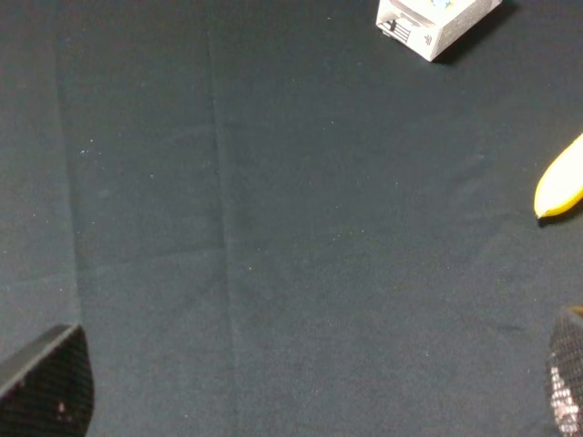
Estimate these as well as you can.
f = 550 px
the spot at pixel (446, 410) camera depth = 339 mm
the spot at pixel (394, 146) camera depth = 439 mm
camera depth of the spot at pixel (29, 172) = 426 mm
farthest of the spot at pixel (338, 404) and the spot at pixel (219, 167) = The spot at pixel (219, 167)
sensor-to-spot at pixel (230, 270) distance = 385 mm
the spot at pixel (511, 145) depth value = 438 mm
